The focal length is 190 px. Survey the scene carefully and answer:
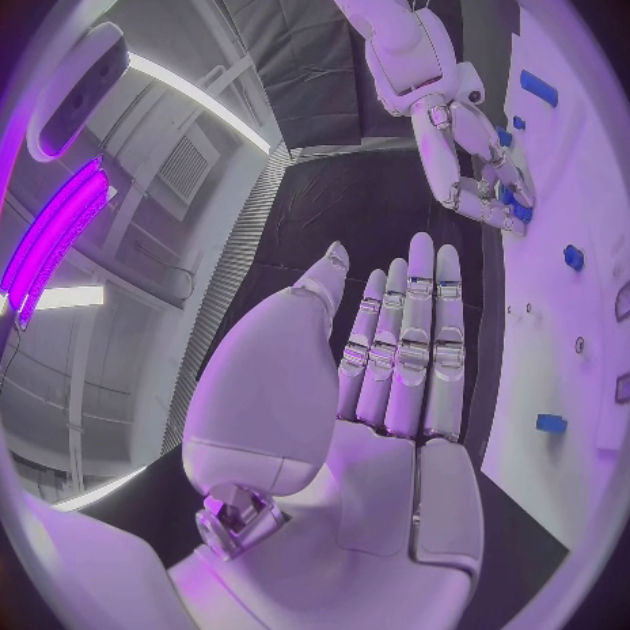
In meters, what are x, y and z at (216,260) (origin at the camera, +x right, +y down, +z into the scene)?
(-0.911, -0.406, 1.525)

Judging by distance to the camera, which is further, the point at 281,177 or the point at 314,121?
the point at 281,177

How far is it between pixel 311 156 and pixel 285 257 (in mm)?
741

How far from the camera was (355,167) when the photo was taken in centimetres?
99.1

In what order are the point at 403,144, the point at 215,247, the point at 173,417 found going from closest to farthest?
the point at 403,144 < the point at 173,417 < the point at 215,247

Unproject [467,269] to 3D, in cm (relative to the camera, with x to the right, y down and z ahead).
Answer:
(62.3, -14.8, 58.4)

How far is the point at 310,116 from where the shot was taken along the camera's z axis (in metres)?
0.97

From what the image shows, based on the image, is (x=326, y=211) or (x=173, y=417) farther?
(x=173, y=417)

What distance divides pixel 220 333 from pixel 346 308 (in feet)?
2.77

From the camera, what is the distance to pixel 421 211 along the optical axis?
731mm

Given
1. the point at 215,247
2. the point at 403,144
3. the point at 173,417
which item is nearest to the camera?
the point at 403,144

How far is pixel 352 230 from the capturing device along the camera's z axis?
888 millimetres

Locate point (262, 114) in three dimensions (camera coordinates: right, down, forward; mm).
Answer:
(-745, -2258, 1936)

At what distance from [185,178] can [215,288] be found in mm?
1214

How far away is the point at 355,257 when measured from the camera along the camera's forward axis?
844 mm

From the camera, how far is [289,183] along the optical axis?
4.066 feet

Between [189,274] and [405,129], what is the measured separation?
2.08 meters

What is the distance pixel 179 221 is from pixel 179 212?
92 millimetres

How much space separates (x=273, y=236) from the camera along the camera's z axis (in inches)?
45.97

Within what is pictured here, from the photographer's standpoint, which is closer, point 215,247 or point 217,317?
point 217,317

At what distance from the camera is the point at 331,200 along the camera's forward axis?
3.292ft

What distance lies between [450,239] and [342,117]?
0.91 m

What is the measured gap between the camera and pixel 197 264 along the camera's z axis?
1610mm
